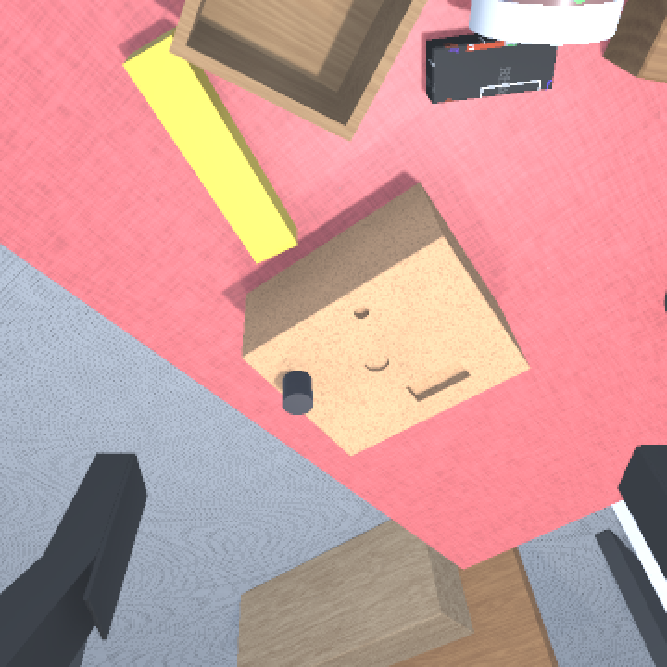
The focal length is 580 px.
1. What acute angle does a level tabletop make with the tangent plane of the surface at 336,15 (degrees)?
0
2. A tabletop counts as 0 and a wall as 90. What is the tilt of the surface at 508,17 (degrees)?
47
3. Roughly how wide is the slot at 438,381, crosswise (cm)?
1.7
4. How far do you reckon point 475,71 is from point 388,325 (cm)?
14.3
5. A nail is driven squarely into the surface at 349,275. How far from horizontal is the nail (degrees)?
0
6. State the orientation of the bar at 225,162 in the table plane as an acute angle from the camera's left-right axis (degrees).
64
